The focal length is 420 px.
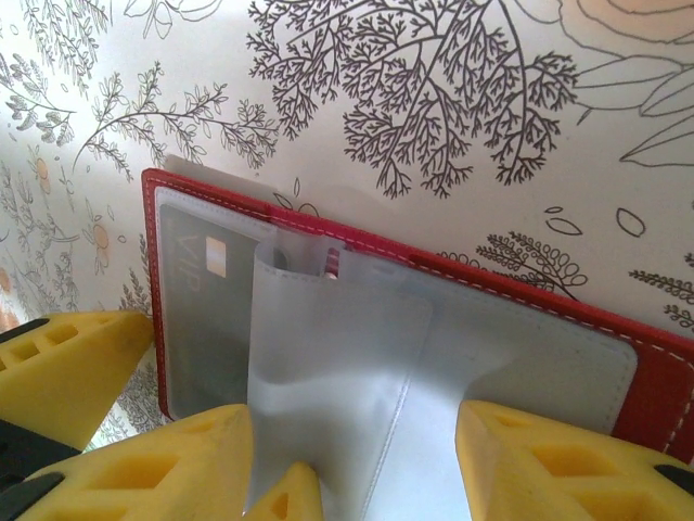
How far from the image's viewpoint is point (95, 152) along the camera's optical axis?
0.173 m

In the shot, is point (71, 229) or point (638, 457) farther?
point (71, 229)

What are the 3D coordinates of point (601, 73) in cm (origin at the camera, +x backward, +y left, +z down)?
(-6.8, -4.1, -3.0)

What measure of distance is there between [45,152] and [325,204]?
0.569ft

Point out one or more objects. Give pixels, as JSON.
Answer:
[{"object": "raised clear leaf", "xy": [325, 369]}]

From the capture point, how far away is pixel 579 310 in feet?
0.252

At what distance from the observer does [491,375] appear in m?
0.088

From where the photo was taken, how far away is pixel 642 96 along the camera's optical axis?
66mm

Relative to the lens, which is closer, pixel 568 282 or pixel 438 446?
pixel 568 282

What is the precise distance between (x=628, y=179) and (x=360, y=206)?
55 millimetres

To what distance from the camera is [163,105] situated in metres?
0.139

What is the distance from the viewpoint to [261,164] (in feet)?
0.388

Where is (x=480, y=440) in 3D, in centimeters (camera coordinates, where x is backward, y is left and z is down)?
(-7.9, -2.4, 3.4)

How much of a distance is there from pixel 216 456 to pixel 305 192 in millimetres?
66

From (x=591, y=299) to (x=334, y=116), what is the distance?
0.067m

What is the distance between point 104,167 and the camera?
0.171 metres

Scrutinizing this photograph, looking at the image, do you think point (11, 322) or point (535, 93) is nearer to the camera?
point (535, 93)

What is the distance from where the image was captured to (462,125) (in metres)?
0.083
